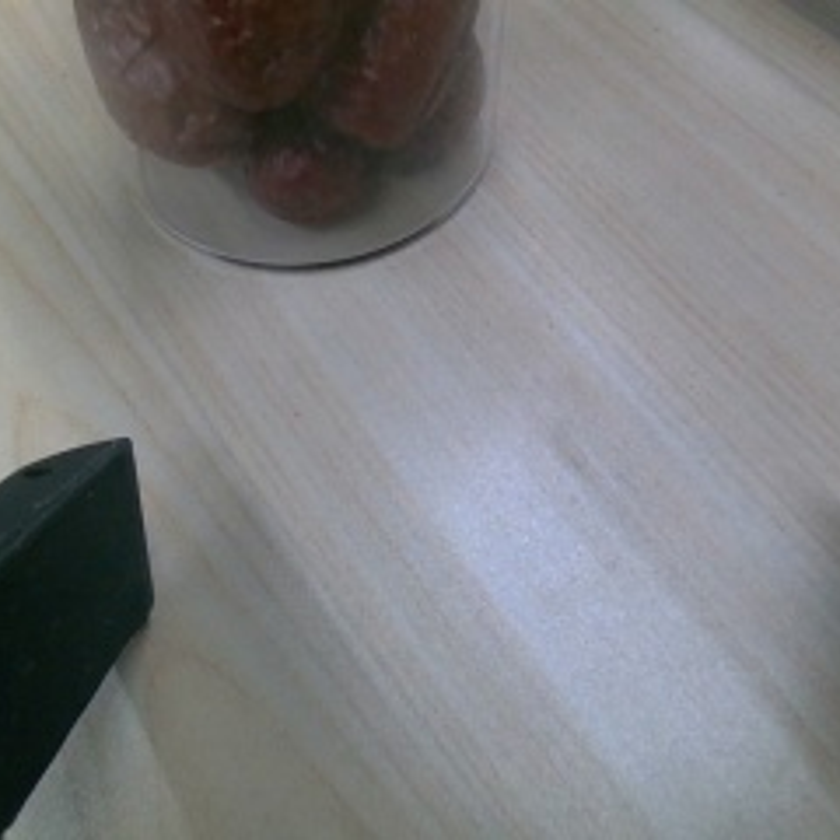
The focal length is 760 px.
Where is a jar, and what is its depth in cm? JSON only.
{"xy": [302, 110], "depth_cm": 9.9}
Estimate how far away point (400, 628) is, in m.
0.095
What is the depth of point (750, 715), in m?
0.090
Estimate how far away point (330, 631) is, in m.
0.095
